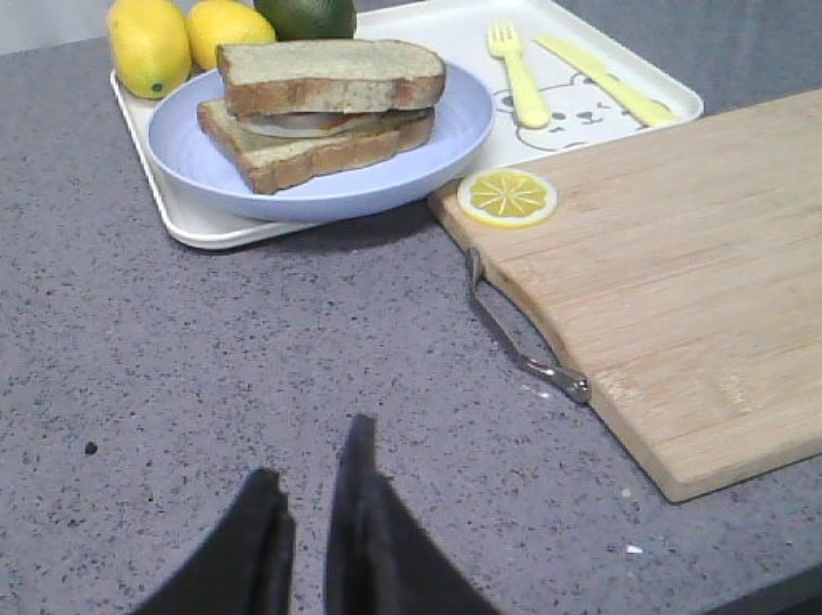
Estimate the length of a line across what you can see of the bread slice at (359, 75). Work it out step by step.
True span ≈ 13.4 cm
Edges: (223, 79), (445, 73)
Span in pixels = sqrt((445 - 223)^2 + (79 - 73)^2) = 222 px
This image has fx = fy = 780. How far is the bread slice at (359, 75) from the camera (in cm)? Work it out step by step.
Distance from the camera = focal length * true span / span in pixels = 780 * 13.4 / 222 = 47.1 cm
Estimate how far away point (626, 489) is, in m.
0.335
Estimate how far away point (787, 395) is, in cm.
34.9
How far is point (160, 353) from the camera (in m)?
0.410
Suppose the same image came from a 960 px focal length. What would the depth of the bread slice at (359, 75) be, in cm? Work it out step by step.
Distance from the camera = focal length * true span / span in pixels = 960 * 13.4 / 222 = 57.9 cm
